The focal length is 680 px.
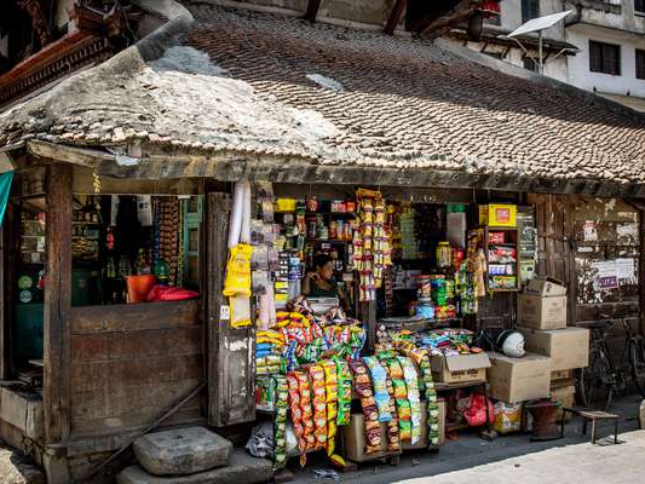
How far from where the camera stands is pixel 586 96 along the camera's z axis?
557 inches

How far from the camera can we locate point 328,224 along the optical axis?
926 cm

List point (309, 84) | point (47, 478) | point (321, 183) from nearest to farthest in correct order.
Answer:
point (47, 478) < point (321, 183) < point (309, 84)

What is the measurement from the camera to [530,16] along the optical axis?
2633 centimetres

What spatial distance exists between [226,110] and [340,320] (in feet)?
9.97

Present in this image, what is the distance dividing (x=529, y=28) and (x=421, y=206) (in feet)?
25.5

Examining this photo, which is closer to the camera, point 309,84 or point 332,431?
point 332,431

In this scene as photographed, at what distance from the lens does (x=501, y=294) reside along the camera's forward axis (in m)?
10.3

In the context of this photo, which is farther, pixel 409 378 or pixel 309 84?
pixel 309 84

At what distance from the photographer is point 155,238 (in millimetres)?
9333

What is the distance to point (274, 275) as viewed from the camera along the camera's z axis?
8.11m

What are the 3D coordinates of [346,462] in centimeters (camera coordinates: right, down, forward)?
(28, 254, 782)

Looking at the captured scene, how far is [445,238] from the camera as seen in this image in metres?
10.4

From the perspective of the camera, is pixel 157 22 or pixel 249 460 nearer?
pixel 249 460

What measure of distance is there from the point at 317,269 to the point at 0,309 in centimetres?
406

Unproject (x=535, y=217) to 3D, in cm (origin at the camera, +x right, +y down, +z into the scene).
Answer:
(326, -38, 1045)

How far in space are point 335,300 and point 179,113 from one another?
328 cm

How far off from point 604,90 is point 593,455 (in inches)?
925

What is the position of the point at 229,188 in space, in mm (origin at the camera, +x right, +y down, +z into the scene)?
(-1048, -606, 7618)

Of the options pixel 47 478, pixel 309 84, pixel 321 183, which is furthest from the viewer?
pixel 309 84

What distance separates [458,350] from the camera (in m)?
9.12

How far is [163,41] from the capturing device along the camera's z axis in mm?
9157

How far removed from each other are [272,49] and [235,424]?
601 cm
